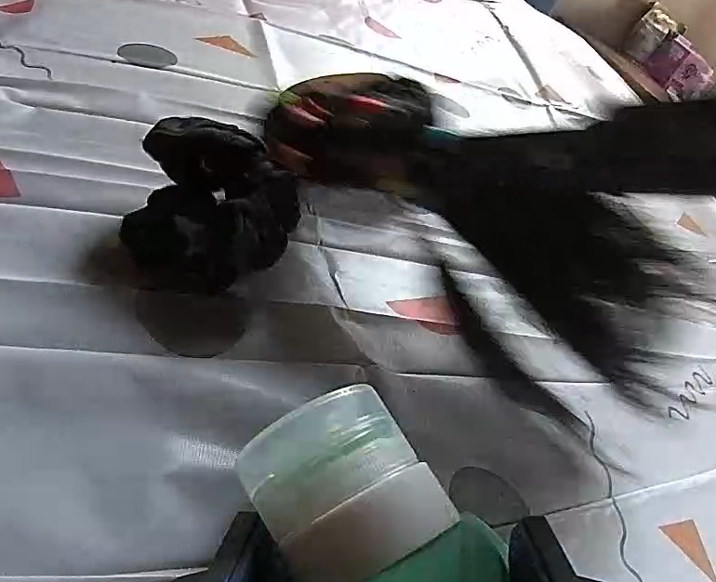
[INFO] distance between the surface at (111, 60) and the surface at (198, 390) (millimetres): 186
[INFO] sensor-to-scrunchie at (206, 211) distance (millimetres): 149
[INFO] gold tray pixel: No gold tray in this image.
[INFO] tablecloth (x, y): (48, 378)
